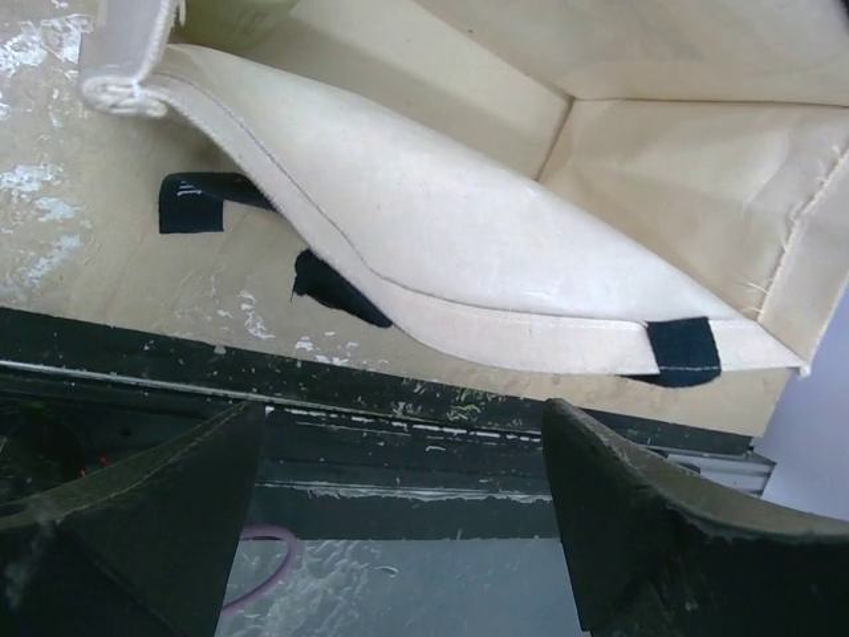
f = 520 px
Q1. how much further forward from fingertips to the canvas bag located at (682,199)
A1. around 17.7 centimeters

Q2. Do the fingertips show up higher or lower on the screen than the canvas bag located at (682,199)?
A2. lower

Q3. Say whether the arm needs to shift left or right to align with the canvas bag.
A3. right

